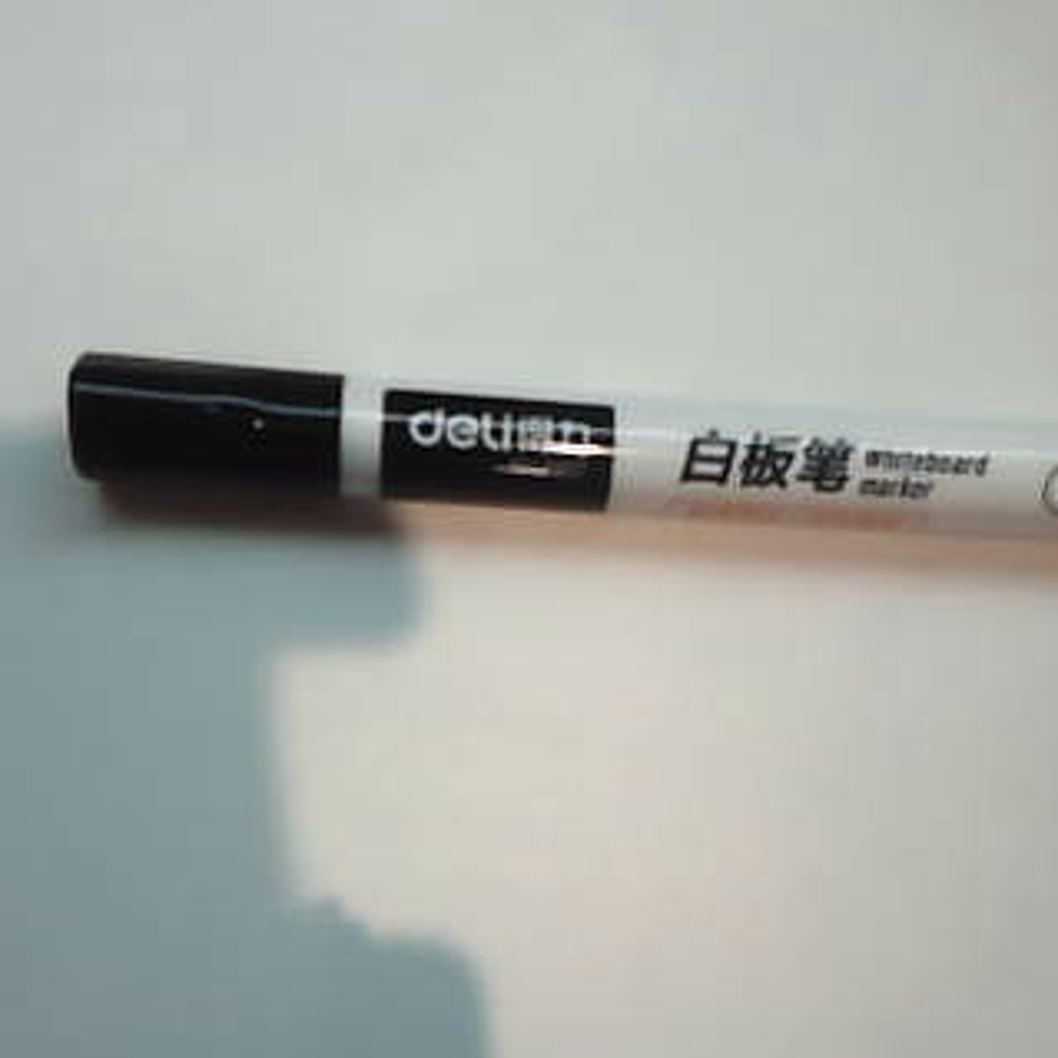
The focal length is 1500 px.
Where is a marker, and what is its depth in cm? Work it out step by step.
Location: (147, 416)
Opposite edges: (644, 512), (652, 400)
Apparent span = sqrt((652 - 644)^2 + (512 - 400)^2) = 112 px
Real span ≈ 1.4 cm
Distance = focal length * real span / apparent span = 1500 * 1.4 / 112 = 18.8 cm
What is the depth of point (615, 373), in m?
0.194
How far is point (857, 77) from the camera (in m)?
0.199
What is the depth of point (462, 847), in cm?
19.1
